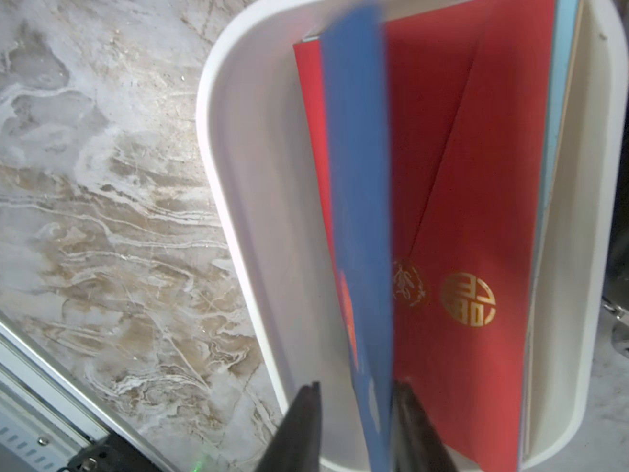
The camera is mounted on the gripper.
Input: Ignoring left-right and up-down, how far ahead of the fingers along the gripper's axis is the white storage box at (287, 299)?
Output: In the gripper's forward direction, the gap from the tips to the white storage box at (287, 299) measures 8.5 centimeters.
Input: Need the left-right offset of the white storage box at (287, 299) wrt the fingertips.
Output: The left/right displacement of the white storage box at (287, 299) relative to the tool tip is 4.1 centimeters left.
